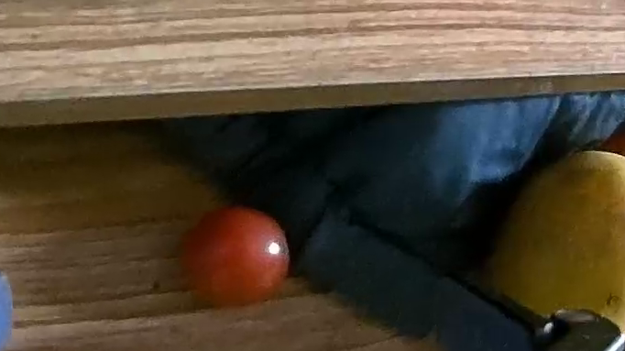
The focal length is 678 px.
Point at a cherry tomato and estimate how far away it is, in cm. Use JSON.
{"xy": [236, 255], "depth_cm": 15.5}
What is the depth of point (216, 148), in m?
0.164
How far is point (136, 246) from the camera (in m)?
0.168
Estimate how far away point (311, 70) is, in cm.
12.5
